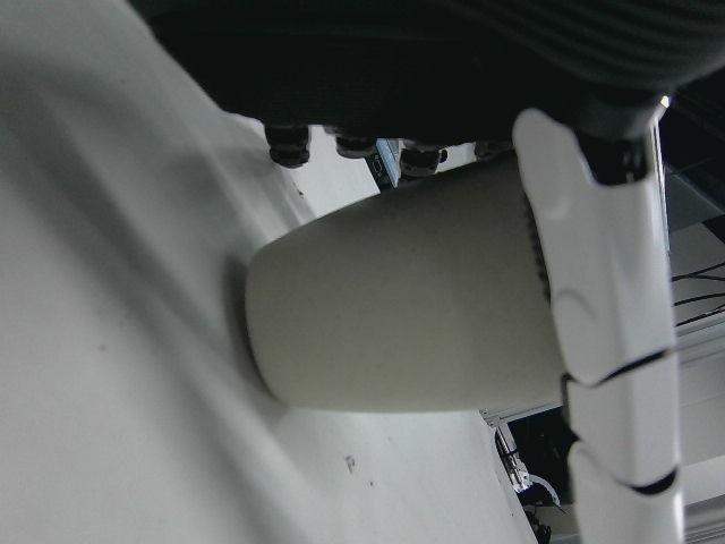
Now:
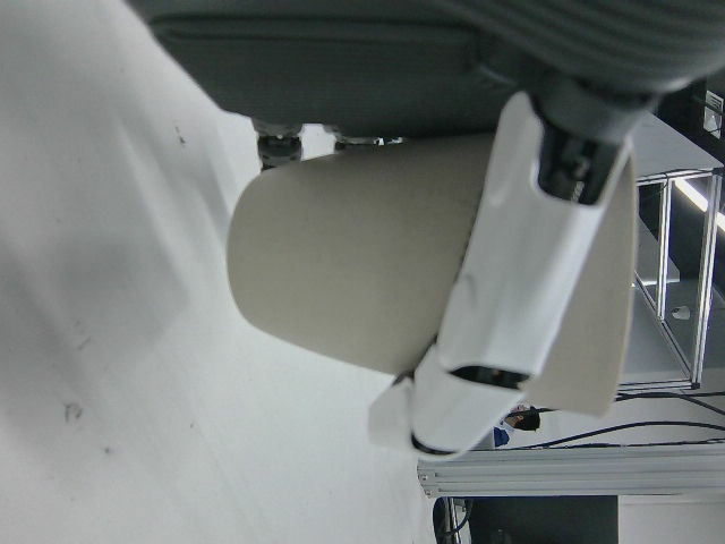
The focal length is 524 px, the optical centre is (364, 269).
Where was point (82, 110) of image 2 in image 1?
[260, 202]
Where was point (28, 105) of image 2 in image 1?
[243, 218]
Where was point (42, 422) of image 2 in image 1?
[343, 478]
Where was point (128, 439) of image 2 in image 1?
[374, 467]
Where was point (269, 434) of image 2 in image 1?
[416, 422]
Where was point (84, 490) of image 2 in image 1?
[374, 520]
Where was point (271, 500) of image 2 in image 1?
[435, 476]
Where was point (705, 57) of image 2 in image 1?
on the gripper
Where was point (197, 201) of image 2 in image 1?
hidden
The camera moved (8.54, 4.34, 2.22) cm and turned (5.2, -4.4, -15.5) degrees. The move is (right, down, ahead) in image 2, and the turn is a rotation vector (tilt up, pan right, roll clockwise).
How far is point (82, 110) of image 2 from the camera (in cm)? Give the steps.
Same point in image 1: (260, 202)
Lens distortion: small
With the camera's turn undone = (260, 202) rotated by (-5.2, 4.4, 15.5) degrees = (316, 230)
Disparity in x = 316 - 82 = 234 px
Pixels from centre = 316 - 364 = -48 px
Depth = (focal length * move right - pixels from centre * move ahead) / disparity = (524 * 8.54 - (-48) * 2.22) / 234 = (4474.96 - (-106.56)) / 234 = 4581.52 / 234 = 19.6 cm
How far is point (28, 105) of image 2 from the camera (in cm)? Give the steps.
Same point in image 1: (243, 218)
Lens distortion: small
With the camera's turn undone = (243, 218) rotated by (-5.2, 4.4, 15.5) degrees = (296, 241)
Disparity in x = 296 - 28 = 268 px
Pixels from centre = 296 - 364 = -68 px
Depth = (focal length * move right - pixels from centre * move ahead) / disparity = (524 * 8.54 - (-68) * 2.22) / 268 = (4474.96 - (-150.96)) / 268 = 4625.92 / 268 = 17.3 cm
